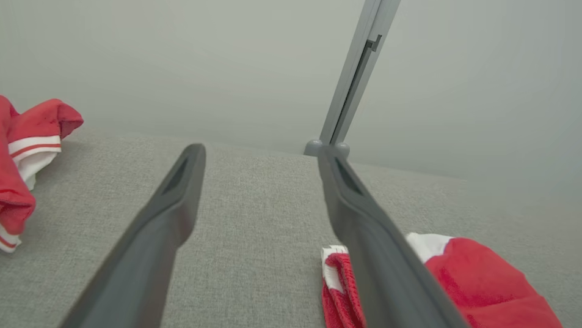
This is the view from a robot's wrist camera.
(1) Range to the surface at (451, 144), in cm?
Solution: approx. 76.7 centimeters
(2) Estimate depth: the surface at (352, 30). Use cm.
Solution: approx. 58.0 centimeters
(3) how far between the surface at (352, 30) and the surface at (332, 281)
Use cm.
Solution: approx. 50.4 centimeters
